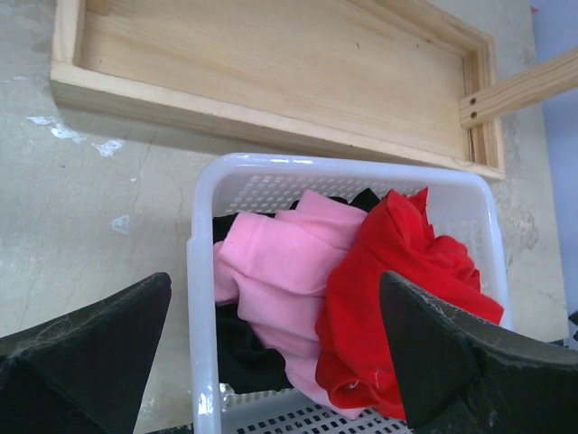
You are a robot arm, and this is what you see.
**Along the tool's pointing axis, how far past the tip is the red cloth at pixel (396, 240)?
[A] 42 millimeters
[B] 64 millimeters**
[B] 64 millimeters

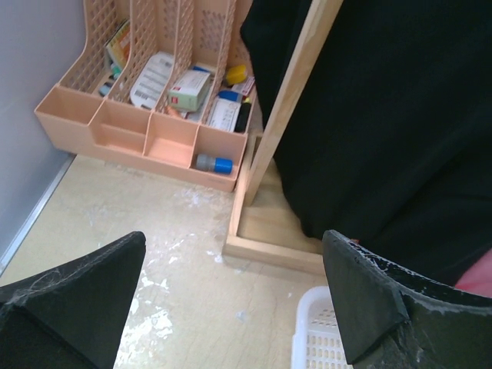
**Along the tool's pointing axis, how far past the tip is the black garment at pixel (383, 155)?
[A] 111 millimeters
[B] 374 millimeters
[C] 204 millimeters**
[A] 111 millimeters

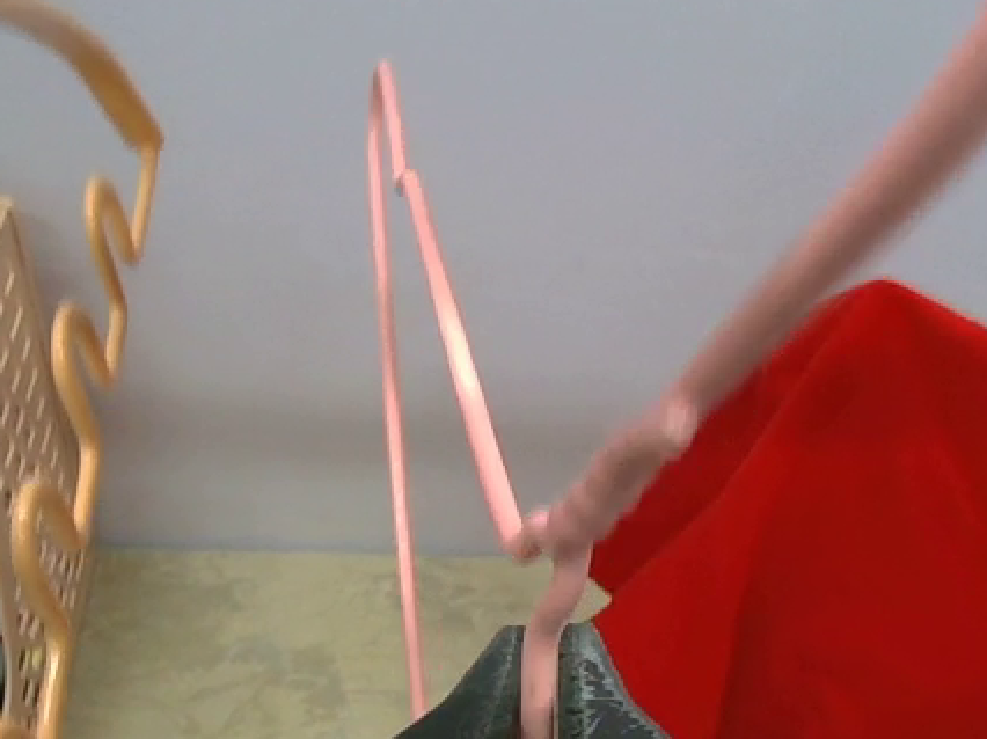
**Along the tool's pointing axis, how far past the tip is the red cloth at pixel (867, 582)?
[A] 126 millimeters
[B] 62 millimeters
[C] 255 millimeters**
[A] 126 millimeters

